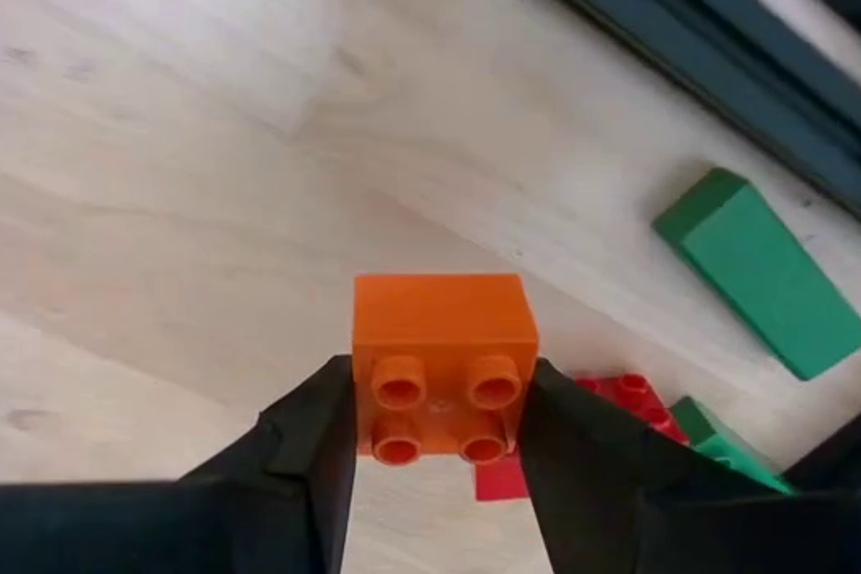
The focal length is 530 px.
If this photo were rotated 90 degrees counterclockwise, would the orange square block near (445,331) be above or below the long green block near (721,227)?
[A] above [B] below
B
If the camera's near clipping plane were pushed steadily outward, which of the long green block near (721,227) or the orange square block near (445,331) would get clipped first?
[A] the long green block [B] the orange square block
B
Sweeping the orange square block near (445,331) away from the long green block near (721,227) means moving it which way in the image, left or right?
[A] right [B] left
B
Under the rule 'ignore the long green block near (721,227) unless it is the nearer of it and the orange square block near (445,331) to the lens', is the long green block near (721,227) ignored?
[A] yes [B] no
A
